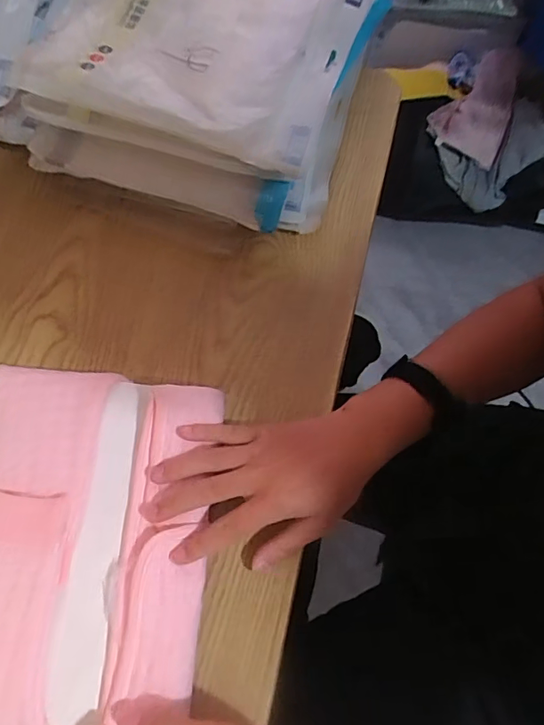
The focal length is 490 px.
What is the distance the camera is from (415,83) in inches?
52.27

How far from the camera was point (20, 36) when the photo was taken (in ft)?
1.561

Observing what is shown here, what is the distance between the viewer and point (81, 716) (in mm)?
335

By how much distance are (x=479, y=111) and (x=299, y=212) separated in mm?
1020

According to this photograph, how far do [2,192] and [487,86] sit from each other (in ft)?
3.928

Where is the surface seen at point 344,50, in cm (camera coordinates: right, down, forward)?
(7.2, -31.1, 49.2)

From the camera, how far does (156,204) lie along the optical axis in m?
0.504

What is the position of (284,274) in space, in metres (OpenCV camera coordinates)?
(0.012, -0.086, 0.486)

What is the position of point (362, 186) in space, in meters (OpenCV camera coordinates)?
(0.098, -0.191, 0.534)

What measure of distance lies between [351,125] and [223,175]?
0.182m

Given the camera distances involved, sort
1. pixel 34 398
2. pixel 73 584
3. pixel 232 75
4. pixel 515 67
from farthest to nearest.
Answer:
pixel 515 67 > pixel 232 75 > pixel 34 398 > pixel 73 584

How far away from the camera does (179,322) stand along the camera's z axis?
47.0 centimetres

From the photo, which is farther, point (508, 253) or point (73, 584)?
point (508, 253)

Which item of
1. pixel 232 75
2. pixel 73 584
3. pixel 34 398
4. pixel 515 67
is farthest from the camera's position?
pixel 515 67

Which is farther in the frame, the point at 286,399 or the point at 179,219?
the point at 179,219

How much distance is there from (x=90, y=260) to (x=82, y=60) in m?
0.181

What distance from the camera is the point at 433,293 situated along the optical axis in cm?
134.2

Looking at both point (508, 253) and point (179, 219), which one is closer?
point (179, 219)

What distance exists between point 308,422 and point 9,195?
0.381 metres

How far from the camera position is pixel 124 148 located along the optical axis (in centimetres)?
46.9

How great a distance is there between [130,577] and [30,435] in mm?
138

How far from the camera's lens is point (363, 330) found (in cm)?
64.1

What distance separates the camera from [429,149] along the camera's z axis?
1229 mm
